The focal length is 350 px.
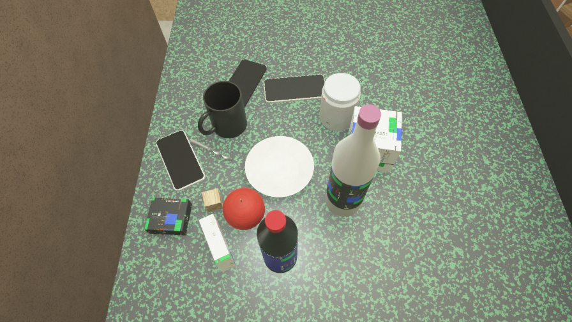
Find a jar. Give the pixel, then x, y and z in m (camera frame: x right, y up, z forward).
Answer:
(339, 101), at (0.110, 0.123, 0.729)

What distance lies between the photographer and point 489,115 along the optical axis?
0.84 meters

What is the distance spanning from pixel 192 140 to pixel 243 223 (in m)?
0.26

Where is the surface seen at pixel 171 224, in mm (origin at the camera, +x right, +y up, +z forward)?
(-225, -124, 693)

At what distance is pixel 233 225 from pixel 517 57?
79.2cm

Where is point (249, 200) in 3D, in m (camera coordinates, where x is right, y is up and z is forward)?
(-0.069, -0.074, 0.665)

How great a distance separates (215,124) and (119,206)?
61.0 cm

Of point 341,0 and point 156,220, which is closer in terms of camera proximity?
point 156,220

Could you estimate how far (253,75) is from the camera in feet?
2.96

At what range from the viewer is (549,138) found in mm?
764

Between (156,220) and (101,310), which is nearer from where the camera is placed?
(156,220)

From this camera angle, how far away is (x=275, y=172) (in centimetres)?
77.1

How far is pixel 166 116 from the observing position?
2.806 ft

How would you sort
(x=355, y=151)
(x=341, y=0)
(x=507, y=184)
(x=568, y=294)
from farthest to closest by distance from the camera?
1. (x=341, y=0)
2. (x=507, y=184)
3. (x=568, y=294)
4. (x=355, y=151)

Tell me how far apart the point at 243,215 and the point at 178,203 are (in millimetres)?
151

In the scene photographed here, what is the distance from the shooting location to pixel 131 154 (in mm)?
1274

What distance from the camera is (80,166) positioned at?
0.97m

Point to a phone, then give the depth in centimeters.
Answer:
(180, 160), 78.6 centimeters

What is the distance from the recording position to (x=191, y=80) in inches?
35.76

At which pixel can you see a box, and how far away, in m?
(168, 216), 0.701 m
